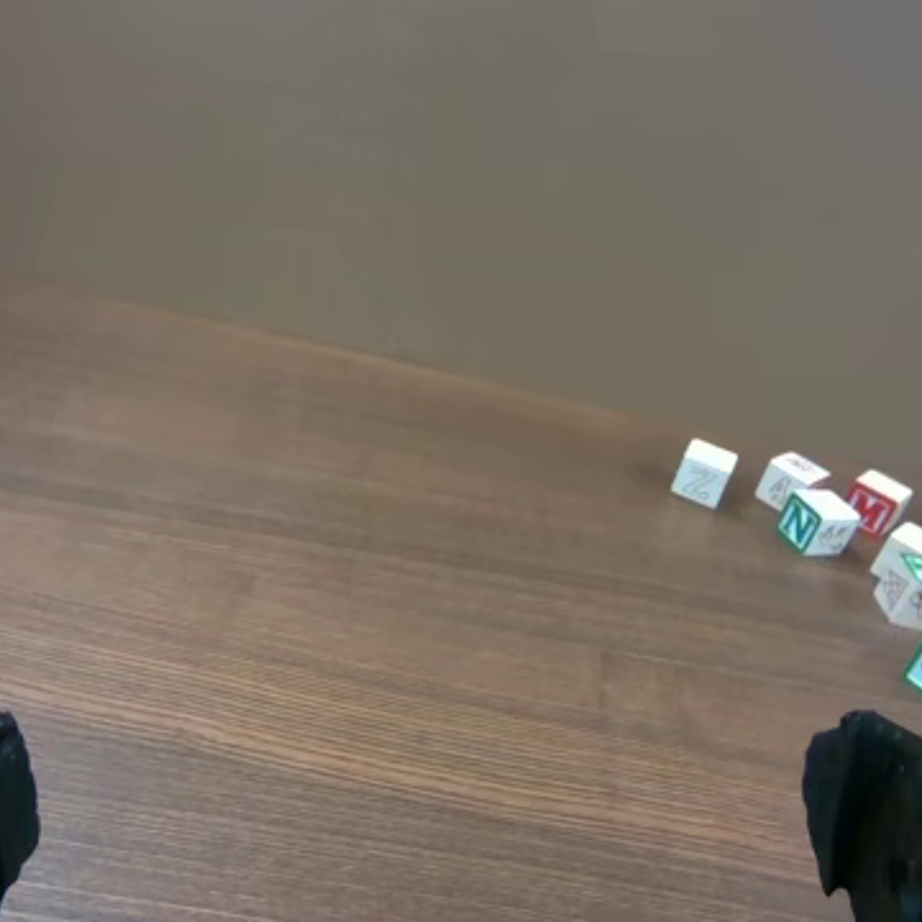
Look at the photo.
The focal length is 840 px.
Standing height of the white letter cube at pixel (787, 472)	2.8 cm
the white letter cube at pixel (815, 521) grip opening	4.1 cm
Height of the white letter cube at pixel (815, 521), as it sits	3.0 cm
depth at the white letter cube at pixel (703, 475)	52.4 cm
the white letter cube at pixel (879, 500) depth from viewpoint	53.3 cm
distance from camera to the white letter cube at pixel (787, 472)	53.6 cm
